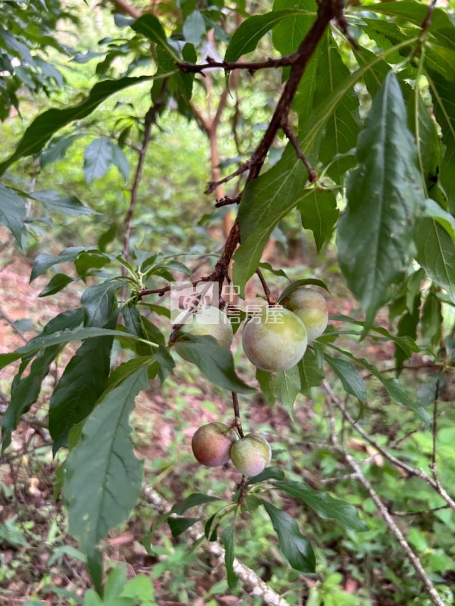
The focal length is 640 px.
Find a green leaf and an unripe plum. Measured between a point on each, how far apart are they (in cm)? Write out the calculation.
Green leaf: pixel (380, 202), depth ≈ 29.1 cm
Unripe plum: pixel (274, 340), depth ≈ 35.0 cm
Offset across the image ≈ 7.9 cm
Depth offset = 35.0 - 29.1 = 5.9 cm
Total distance = sqrt(offset across the image^2 + depth offset^2) = sqrt(7.9^2 + 5.9^2) = 9.9 cm
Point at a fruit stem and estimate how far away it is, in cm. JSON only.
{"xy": [236, 415], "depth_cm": 40.6}
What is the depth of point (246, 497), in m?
0.478
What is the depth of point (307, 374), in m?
0.480
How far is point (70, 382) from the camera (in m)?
0.401
